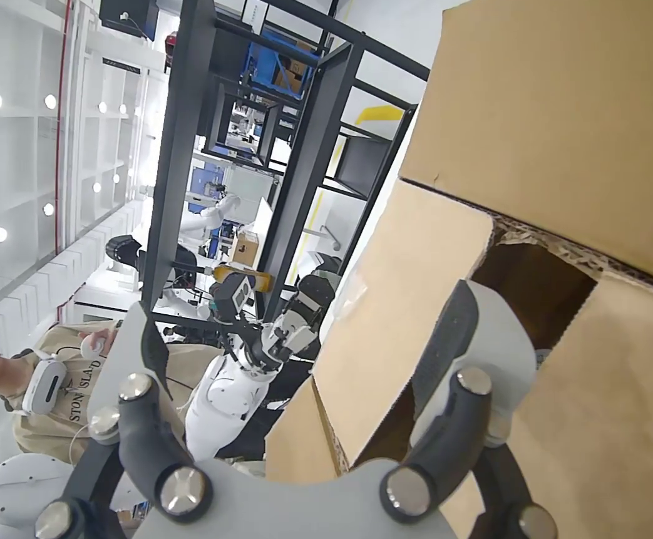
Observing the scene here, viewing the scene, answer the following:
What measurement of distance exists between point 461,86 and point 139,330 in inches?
8.71

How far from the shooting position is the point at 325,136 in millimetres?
697

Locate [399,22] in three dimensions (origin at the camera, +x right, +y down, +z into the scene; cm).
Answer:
(51.3, -174.3, 211.5)

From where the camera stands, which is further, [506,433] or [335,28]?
[335,28]

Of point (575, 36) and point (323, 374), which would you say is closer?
point (575, 36)

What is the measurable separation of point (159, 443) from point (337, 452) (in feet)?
0.775

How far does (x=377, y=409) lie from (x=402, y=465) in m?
0.184

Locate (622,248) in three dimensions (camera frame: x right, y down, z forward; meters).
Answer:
(0.104, -0.007, 0.106)

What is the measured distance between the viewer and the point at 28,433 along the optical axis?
767mm

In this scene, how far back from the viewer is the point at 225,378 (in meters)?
0.481

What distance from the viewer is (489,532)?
6.8 cm

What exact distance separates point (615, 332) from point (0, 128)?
534.2cm

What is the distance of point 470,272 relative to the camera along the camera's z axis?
0.175 metres

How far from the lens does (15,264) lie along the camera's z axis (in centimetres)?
390.1

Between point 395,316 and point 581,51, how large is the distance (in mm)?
179

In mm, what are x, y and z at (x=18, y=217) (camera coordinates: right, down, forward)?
(-4283, -705, 3779)

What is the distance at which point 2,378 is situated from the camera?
0.752m

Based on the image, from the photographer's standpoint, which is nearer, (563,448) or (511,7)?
(563,448)

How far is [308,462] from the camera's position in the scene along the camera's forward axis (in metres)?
0.291

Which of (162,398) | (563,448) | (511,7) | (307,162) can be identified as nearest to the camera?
(162,398)

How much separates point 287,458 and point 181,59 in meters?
0.710

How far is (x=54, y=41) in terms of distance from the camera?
355.6 cm

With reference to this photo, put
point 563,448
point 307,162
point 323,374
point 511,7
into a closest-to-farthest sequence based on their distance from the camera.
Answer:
point 563,448, point 511,7, point 323,374, point 307,162
